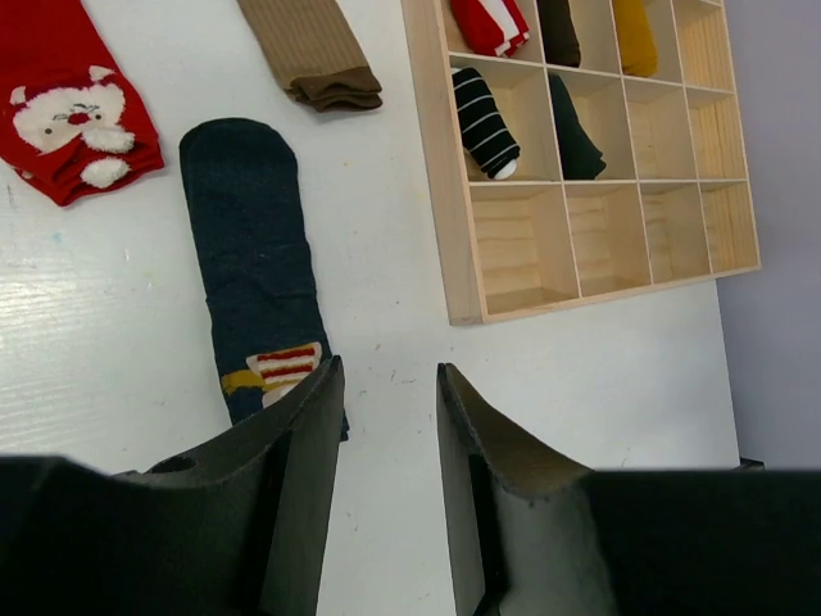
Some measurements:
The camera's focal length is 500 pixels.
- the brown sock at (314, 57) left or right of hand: left
